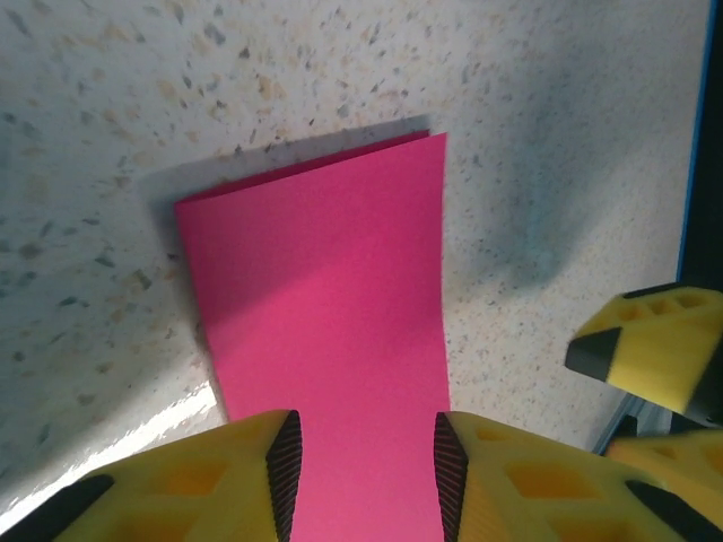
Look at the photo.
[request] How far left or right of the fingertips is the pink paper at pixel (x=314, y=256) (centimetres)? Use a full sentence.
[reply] The left-right offset of the pink paper at pixel (x=314, y=256) with respect to the end effector is 1.5 centimetres to the left.
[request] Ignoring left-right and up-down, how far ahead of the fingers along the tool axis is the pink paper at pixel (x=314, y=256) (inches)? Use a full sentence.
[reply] The gripper's remaining advance to be level with the pink paper at pixel (x=314, y=256) is 1.8 inches.
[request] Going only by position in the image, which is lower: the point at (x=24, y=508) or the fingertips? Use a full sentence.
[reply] In the image, the point at (x=24, y=508) appears lower than the fingertips.
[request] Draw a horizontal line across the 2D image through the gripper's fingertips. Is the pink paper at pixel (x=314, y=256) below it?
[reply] No.
